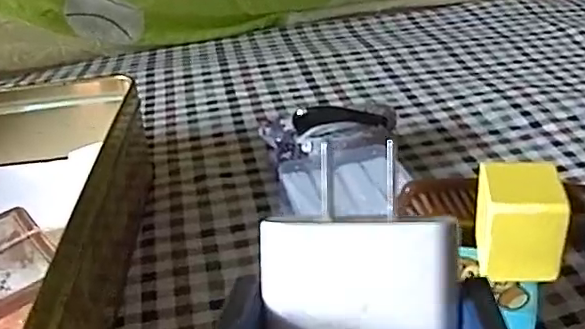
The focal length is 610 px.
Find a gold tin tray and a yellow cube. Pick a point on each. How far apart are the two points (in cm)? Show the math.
Gold tin tray: pixel (40, 121), depth ≈ 30.5 cm
Yellow cube: pixel (524, 212), depth ≈ 17.2 cm
Gap across the image ≈ 22.6 cm
Depth gap = 30.5 - 17.2 = 13.3 cm
Distance = √(gap across the image² + depth gap²) = √(22.6² + 13.3²) = 26.2 cm
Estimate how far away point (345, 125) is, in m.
0.28
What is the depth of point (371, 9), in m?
0.53
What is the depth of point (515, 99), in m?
0.38
